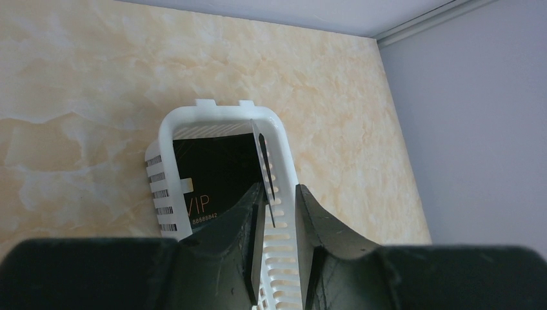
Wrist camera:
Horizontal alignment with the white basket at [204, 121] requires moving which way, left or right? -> The white basket at [204, 121]? left.
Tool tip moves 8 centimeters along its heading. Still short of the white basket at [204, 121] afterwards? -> no
